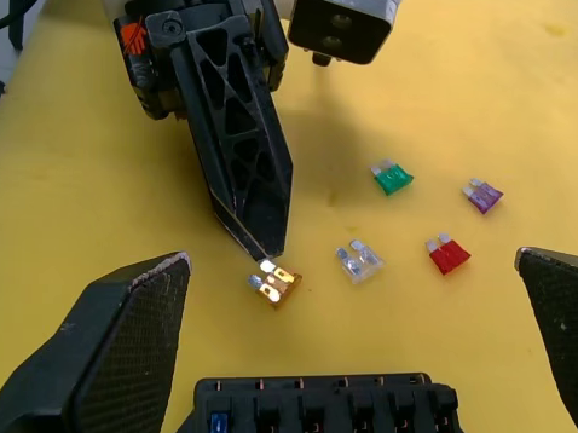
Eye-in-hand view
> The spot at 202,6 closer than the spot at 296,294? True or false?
true
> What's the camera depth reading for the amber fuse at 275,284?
20.1 centimeters
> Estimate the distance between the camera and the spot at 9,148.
22.1 centimeters
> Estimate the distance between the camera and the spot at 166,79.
18.2 centimeters
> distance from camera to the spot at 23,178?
21.4 centimeters
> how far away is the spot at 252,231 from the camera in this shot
18.1 centimeters
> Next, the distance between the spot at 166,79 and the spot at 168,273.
11.1 centimeters
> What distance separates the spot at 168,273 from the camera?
9.3 centimeters
